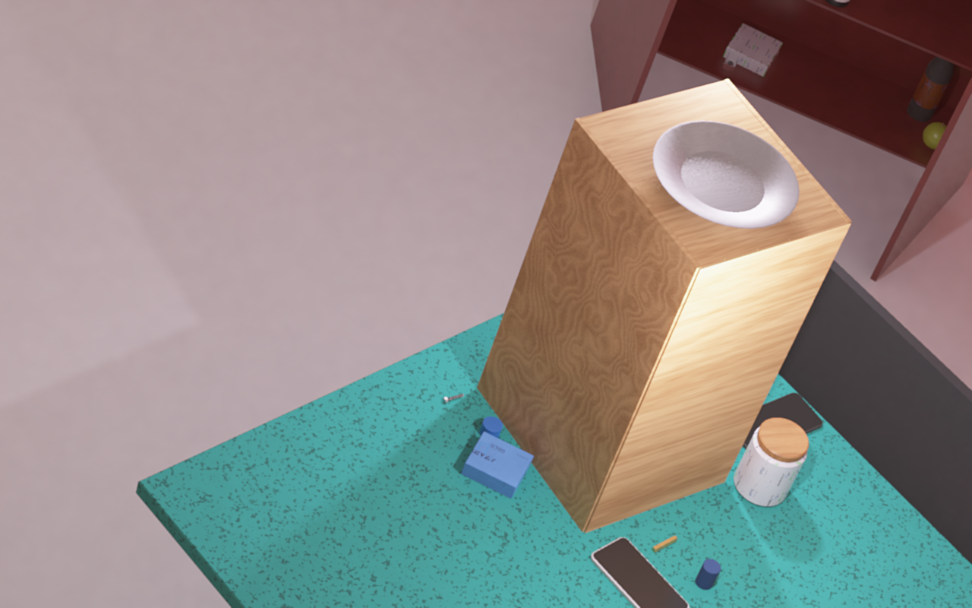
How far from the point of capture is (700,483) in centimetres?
396.8

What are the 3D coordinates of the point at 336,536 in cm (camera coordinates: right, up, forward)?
(-22.0, -34.1, 374.8)

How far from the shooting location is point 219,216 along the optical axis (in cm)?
506.0

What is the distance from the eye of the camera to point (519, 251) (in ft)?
17.068

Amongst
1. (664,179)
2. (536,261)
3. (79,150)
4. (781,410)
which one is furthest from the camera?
(79,150)

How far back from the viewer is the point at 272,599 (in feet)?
11.948

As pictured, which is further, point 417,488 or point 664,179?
point 417,488

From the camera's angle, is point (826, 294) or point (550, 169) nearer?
point (826, 294)

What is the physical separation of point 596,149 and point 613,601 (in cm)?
69.1

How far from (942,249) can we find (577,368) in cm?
197.2

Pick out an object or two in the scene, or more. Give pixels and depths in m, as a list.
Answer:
- cylinder (708, 574): 3.825 m
- jar (771, 462): 3.923 m

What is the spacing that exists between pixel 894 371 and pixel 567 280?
0.730 m

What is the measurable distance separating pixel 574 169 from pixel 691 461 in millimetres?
530

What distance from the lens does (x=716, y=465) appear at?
395.1 cm

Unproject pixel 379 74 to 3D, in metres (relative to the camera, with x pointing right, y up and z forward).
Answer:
(-0.229, 0.491, 5.472)

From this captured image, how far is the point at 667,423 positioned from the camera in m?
3.751

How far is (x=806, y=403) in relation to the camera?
13.667 feet

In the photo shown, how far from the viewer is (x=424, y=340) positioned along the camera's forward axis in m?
4.967
